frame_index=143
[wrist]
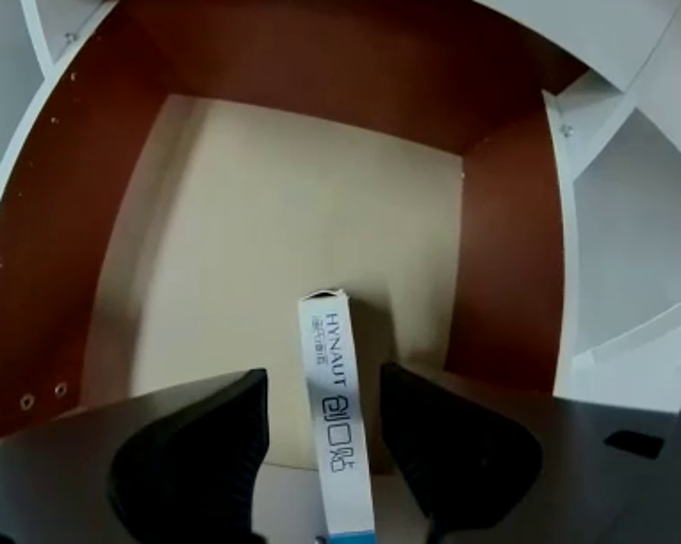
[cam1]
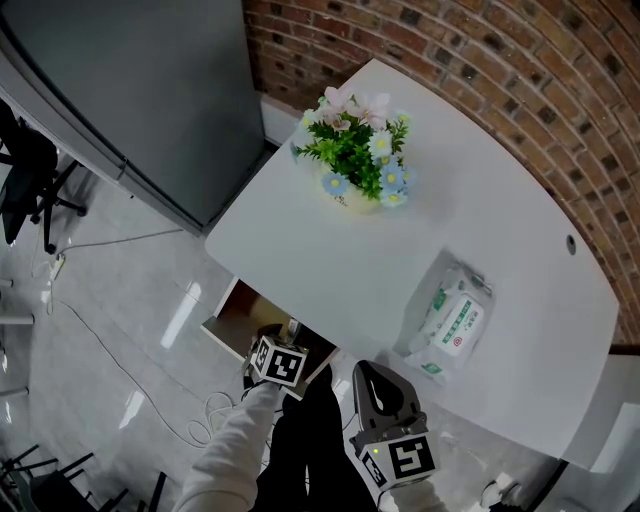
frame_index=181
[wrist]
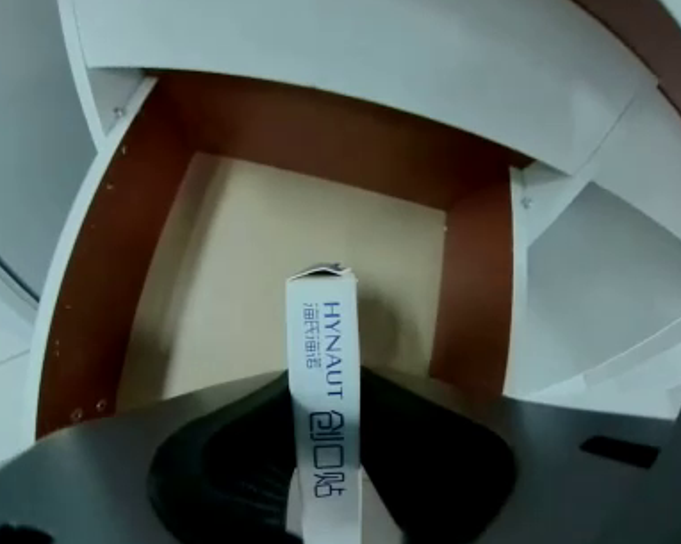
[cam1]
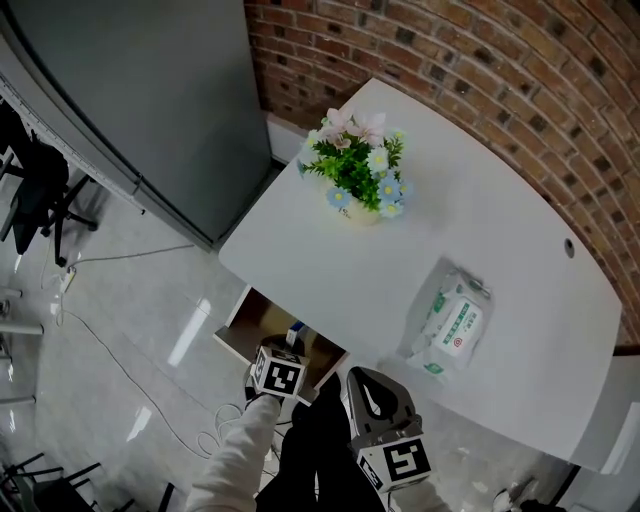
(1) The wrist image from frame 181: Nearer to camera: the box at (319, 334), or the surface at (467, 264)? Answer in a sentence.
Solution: Of the box at (319, 334) and the surface at (467, 264), the camera is closer to the box at (319, 334).
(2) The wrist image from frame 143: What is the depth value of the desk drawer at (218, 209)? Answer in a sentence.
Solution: Seen from the camera, the desk drawer at (218, 209) lies at a depth of 0.186 m.
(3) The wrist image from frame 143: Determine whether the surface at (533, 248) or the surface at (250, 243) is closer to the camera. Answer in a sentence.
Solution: Of the surface at (533, 248) and the surface at (250, 243), the shallower in depth is the surface at (533, 248).
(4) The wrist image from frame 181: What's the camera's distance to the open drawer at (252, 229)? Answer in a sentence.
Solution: The image puts the open drawer at (252, 229) at a depth of 0.241 m.
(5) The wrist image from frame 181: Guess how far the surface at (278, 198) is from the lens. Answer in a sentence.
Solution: In camera coordinates, the surface at (278, 198) has a depth of 0.250 m.
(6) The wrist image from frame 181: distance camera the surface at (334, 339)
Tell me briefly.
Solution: The depth of the surface at (334, 339) is 0.085 m.
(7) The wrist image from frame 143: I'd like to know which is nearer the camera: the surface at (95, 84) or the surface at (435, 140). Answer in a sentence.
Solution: Of the surface at (95, 84) and the surface at (435, 140), nearest the camera position is the surface at (95, 84).
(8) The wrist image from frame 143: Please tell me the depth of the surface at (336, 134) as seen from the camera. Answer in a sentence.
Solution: Relative to the camera, the surface at (336, 134) sits at a depth of 0.206 m.
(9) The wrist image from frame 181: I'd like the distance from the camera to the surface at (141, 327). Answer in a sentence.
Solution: In camera coordinates, the surface at (141, 327) has a depth of 0.211 m.
